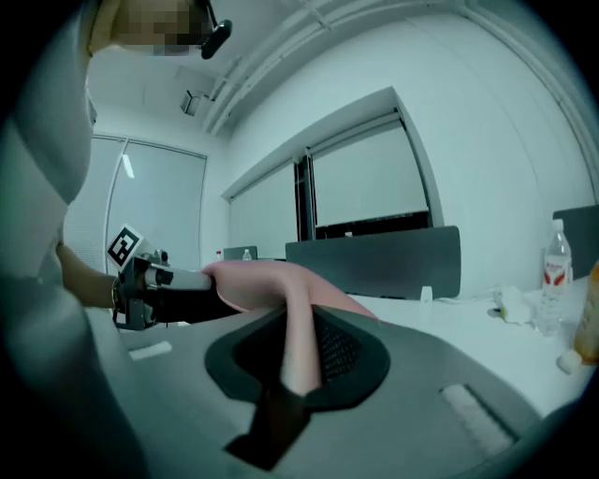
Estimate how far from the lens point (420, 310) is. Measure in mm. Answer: Around 335 mm.
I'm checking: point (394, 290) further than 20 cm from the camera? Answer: Yes.
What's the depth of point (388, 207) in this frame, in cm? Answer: Around 69.4 cm.
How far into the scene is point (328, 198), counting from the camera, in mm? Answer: Around 938 mm.
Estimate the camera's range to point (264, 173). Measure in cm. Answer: Around 134.0 cm.
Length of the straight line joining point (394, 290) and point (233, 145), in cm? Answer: Around 231.4 cm.
